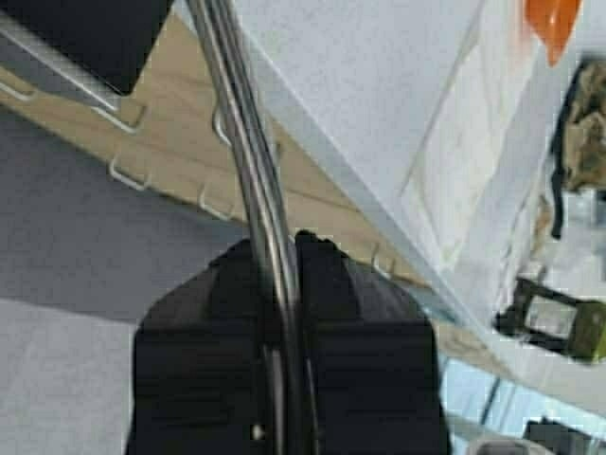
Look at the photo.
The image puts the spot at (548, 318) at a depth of 123 centimetres.
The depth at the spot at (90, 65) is 23 centimetres.
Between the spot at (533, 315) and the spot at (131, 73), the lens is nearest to the spot at (131, 73).
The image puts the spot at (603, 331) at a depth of 116 centimetres.
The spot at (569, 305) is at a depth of 122 centimetres.
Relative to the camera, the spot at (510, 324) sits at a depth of 128 centimetres.
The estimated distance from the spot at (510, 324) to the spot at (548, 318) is 8 centimetres.
